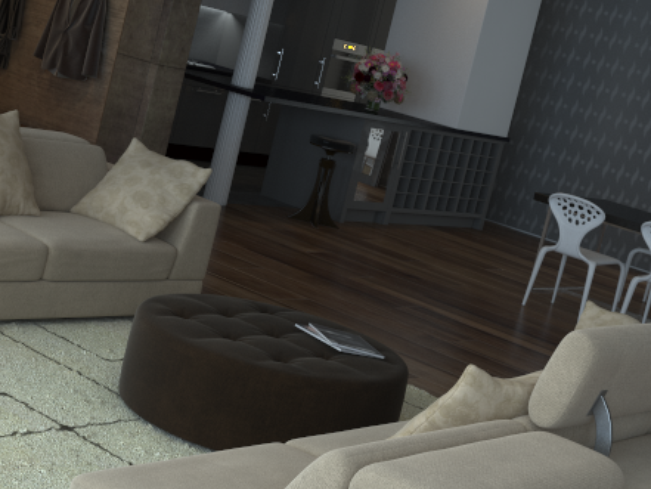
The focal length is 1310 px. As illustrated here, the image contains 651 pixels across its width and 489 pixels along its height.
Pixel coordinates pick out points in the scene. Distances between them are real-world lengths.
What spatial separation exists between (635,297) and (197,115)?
4.45m

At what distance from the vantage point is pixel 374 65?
1138cm

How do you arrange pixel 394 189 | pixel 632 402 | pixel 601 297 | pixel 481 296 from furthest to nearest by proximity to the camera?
1. pixel 394 189
2. pixel 601 297
3. pixel 481 296
4. pixel 632 402

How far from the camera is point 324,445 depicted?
3697 millimetres

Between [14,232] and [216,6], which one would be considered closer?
[14,232]

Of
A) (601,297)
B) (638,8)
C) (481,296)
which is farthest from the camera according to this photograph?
(638,8)

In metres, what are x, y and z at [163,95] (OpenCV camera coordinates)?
(-1.10, -1.01, 8.82)

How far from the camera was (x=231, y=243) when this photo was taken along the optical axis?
8.70 m

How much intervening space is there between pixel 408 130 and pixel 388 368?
21.8 ft

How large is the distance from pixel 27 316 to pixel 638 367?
9.66 feet

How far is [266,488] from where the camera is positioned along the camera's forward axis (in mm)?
3233

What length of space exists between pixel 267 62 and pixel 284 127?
6.78 ft

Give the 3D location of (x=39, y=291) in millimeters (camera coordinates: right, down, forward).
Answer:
(-1190, 193, 5507)

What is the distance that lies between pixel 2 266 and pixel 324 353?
54.8 inches

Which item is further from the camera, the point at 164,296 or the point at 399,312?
the point at 399,312

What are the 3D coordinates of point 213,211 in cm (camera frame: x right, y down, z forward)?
(-53, -16, 620)

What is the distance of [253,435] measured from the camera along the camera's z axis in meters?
4.48

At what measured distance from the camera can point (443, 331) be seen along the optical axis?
7548 millimetres

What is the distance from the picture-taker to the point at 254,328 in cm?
497

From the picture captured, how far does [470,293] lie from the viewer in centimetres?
903

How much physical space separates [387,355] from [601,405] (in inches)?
72.1

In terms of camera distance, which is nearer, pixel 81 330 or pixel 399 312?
pixel 81 330

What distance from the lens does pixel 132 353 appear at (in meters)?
4.77
